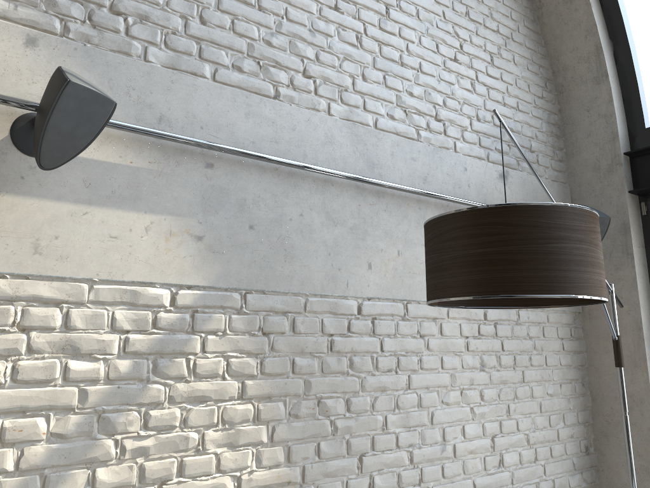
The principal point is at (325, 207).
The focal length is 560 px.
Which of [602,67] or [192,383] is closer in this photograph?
[192,383]

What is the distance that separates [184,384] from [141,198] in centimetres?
64

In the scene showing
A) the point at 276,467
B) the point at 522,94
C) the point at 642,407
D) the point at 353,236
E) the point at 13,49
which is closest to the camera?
the point at 13,49

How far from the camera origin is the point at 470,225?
1.68 metres

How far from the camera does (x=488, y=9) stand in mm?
3385

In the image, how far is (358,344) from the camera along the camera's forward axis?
2.33 meters

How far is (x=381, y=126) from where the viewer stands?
2.65m

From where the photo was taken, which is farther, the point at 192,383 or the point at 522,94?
the point at 522,94

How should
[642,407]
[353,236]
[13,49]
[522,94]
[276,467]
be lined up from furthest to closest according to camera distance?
[522,94] → [642,407] → [353,236] → [276,467] → [13,49]

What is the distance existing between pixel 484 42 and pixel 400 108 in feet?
2.98

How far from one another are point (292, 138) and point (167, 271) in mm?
766

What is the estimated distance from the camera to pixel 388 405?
2.36 m

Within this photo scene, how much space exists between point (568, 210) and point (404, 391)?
118 centimetres

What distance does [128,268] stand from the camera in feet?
6.01

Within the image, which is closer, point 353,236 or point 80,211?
point 80,211

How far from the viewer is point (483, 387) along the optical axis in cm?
274

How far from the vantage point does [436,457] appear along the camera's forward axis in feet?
8.07

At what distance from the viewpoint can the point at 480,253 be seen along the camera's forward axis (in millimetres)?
1639

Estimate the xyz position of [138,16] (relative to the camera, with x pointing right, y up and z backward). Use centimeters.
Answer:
(-67, 69, -203)

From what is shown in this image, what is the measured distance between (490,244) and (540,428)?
1780 millimetres

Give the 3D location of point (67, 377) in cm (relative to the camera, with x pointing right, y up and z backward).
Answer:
(-76, -50, -167)

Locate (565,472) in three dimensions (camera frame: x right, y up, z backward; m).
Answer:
(1.28, -1.41, -2.99)

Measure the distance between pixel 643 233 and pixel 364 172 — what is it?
1.87 meters
